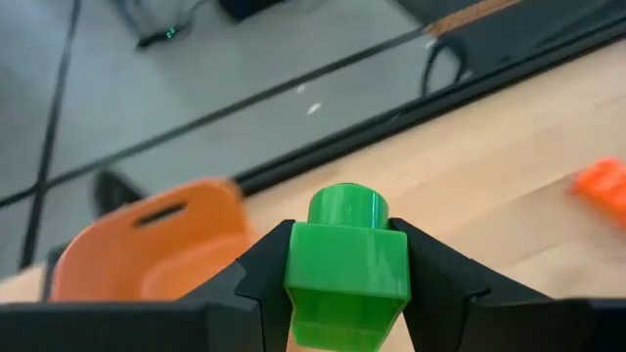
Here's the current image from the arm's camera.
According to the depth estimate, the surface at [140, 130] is one hundred sixty-seven centimetres from the camera.
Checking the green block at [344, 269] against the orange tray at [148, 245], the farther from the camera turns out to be the orange tray.
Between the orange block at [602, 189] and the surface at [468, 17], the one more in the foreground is the orange block at [602, 189].
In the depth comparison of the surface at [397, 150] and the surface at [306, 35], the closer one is the surface at [397, 150].
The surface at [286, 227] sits nine centimetres from the camera.
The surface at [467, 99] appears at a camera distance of thirty-four centimetres.
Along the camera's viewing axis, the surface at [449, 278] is six centimetres out.
